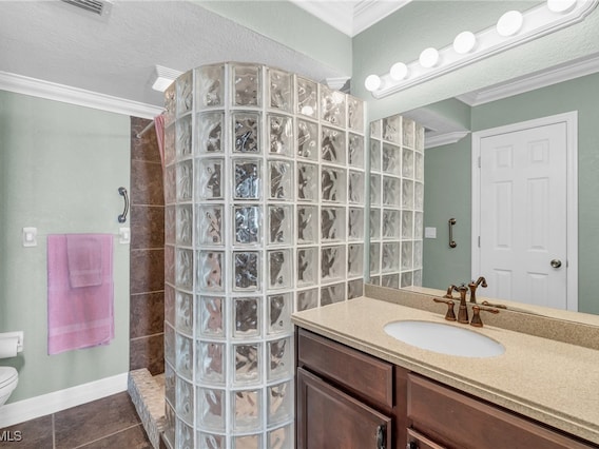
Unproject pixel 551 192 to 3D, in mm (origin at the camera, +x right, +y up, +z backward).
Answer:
(955, 123, -1181)

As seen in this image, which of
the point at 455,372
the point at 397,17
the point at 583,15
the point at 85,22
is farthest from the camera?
the point at 397,17

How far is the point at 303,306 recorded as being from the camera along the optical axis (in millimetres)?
1486

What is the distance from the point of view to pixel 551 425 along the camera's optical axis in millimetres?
717

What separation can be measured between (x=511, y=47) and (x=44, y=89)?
8.85 feet

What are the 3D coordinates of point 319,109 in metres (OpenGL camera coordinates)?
(0.10, 0.59, -1.53)

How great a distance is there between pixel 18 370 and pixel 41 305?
43 centimetres

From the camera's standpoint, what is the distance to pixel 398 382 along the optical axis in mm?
1020

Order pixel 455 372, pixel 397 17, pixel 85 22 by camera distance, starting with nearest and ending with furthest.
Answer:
1. pixel 455 372
2. pixel 85 22
3. pixel 397 17

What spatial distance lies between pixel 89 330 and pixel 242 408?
151 centimetres

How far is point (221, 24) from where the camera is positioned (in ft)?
4.72

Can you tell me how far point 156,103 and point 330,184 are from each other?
170 centimetres

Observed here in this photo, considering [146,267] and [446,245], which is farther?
[146,267]

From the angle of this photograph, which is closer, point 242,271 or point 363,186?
point 242,271

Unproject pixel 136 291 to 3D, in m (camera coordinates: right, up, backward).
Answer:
(-1.33, -0.55, -2.38)

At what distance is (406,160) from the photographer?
1680 mm

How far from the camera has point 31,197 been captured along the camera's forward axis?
1.95 m

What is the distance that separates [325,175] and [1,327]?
2.29 metres

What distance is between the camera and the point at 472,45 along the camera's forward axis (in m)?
1.34

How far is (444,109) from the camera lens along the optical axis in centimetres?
150

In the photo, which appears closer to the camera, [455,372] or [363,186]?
[455,372]

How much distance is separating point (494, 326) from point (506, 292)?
0.50ft

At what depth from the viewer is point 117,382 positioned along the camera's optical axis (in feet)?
7.49
